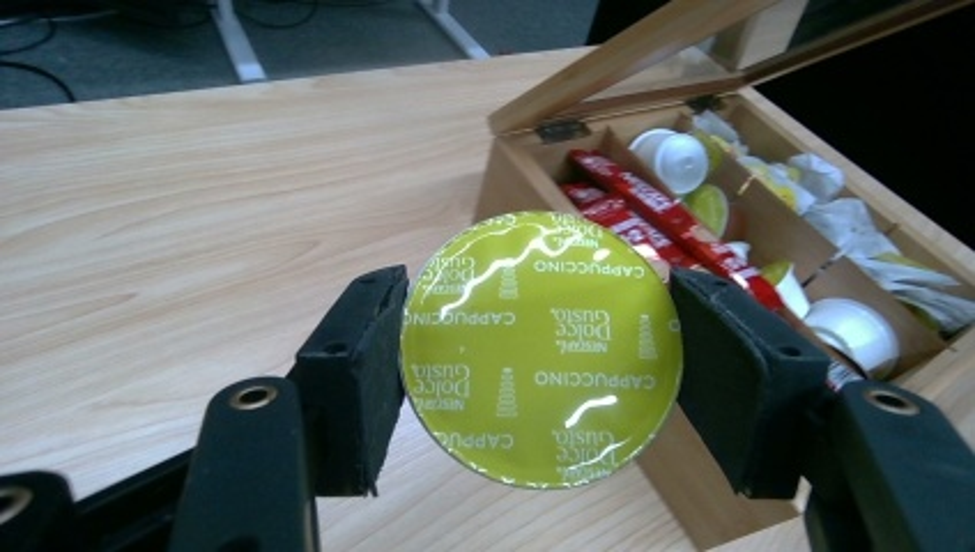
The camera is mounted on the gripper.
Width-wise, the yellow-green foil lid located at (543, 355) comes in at 1.8 inches.
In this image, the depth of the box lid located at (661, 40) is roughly 7.3 inches.
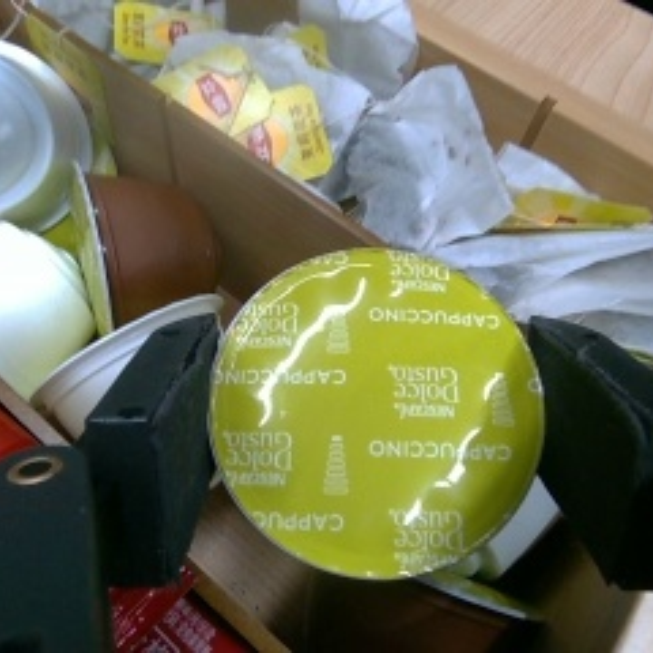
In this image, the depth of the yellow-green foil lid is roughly 3.2 inches.
